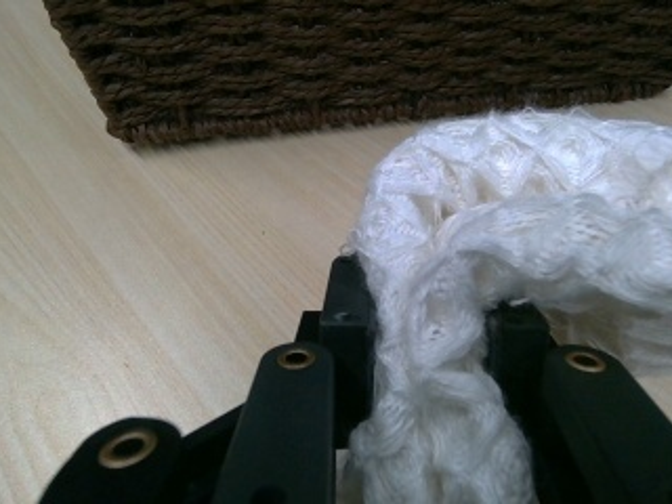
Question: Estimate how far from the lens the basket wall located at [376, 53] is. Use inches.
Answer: Depth: 7 inches.

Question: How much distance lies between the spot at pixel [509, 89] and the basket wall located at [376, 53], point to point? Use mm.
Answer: roughly 64 millimetres

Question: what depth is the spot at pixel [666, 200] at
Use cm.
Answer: Maybe 8 centimetres.

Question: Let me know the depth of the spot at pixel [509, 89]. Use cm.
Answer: It's roughly 20 centimetres from the lens.

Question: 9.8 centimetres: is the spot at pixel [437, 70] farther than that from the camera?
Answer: yes

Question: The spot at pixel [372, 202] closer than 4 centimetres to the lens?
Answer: no

